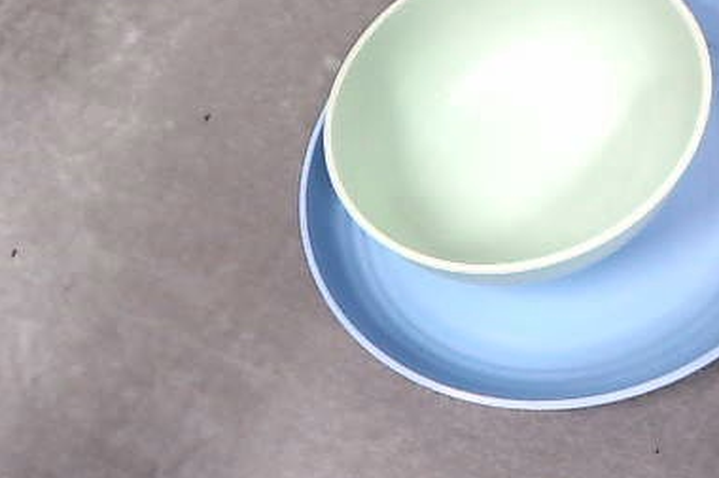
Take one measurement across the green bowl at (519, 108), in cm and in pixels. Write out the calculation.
Real span ≈ 13.6 cm
Edges: (328, 112), (706, 112)
Span in pixels = 706 − 328 = 378 px
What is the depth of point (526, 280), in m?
0.301
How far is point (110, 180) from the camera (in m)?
0.441
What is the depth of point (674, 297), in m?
0.318
